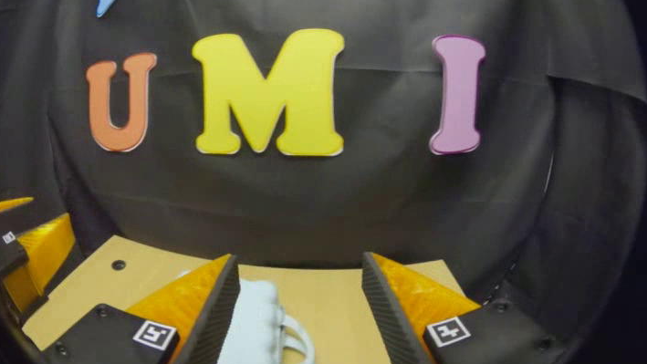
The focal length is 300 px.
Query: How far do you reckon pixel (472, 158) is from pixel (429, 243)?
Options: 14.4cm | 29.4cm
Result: 29.4cm
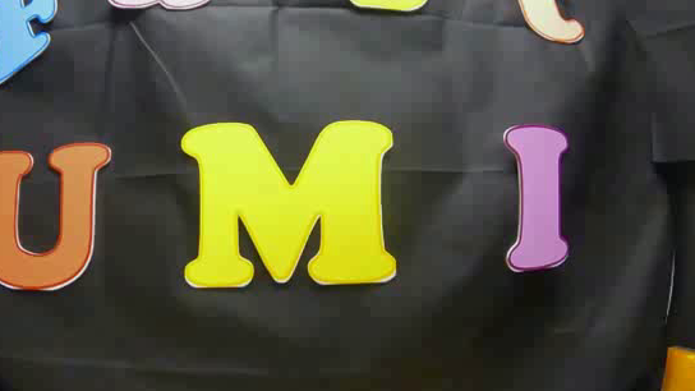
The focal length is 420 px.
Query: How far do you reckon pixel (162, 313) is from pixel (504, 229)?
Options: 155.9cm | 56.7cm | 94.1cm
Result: 56.7cm
